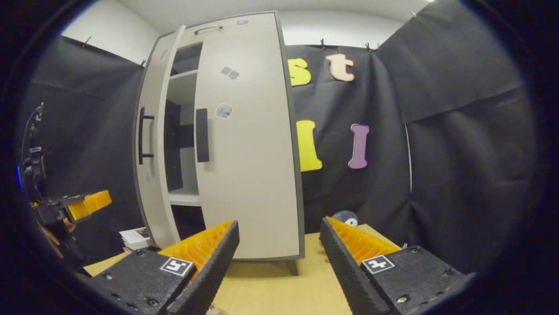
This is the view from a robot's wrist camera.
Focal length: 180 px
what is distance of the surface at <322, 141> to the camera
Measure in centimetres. 96.7 cm.
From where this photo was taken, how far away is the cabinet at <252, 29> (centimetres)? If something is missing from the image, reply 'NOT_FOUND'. 43.5 cm.
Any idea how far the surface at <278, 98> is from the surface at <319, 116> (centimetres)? 58.8 cm.
